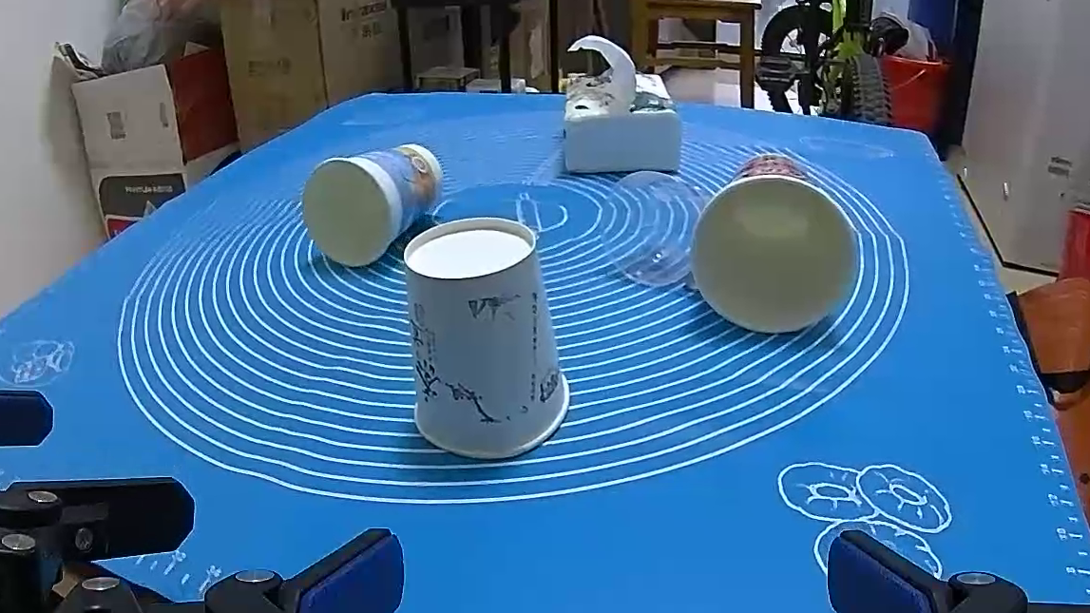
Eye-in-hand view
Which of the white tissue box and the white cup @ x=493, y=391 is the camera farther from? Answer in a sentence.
The white tissue box, it's more distant.
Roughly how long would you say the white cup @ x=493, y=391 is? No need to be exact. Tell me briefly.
9 cm end to end.
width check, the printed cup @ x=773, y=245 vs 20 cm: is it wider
No
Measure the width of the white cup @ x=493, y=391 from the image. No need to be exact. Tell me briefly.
About 5 cm, judging by the image.
